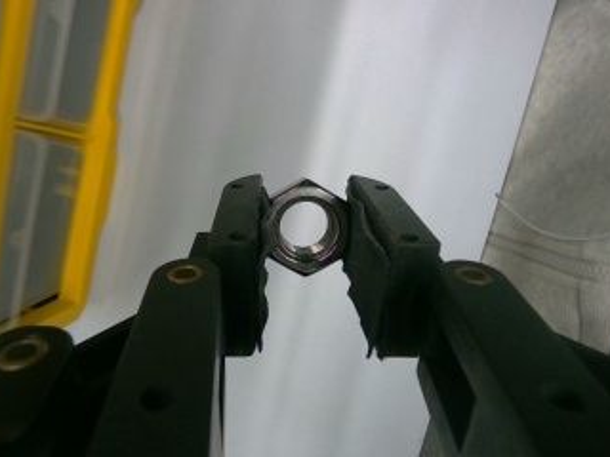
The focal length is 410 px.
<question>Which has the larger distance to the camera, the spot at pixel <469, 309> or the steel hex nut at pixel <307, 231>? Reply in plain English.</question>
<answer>The steel hex nut at pixel <307, 231> is deeper.</answer>
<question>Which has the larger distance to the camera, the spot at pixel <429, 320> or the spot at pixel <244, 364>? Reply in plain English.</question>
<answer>The spot at pixel <244, 364> is deeper.</answer>
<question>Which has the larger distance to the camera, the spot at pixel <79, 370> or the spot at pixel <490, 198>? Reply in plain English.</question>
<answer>The spot at pixel <490, 198> is deeper.</answer>
